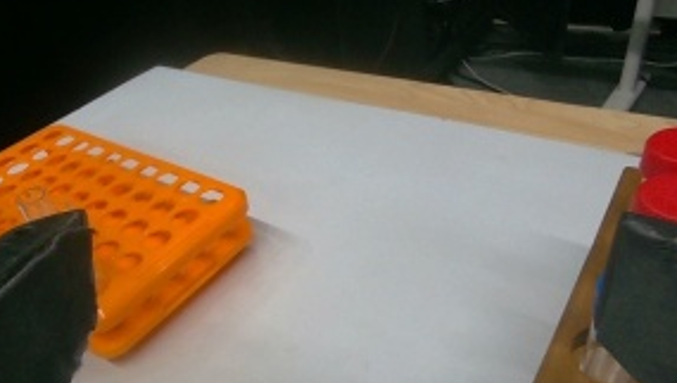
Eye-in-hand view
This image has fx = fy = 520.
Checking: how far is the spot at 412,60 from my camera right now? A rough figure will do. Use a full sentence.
Relative to the camera, the spot at 412,60 sits at a depth of 1.66 meters.

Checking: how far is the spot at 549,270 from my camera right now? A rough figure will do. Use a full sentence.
Relative to the camera, the spot at 549,270 sits at a depth of 0.31 meters.

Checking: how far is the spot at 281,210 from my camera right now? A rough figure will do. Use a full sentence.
Relative to the camera, the spot at 281,210 sits at a depth of 0.38 meters.

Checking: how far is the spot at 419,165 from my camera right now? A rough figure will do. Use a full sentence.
Relative to the camera, the spot at 419,165 sits at a depth of 0.40 meters.

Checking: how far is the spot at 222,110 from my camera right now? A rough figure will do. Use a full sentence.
Relative to the camera, the spot at 222,110 sits at a depth of 0.53 meters.

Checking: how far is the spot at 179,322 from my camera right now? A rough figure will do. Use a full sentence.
Relative to the camera, the spot at 179,322 sits at a depth of 0.30 meters.

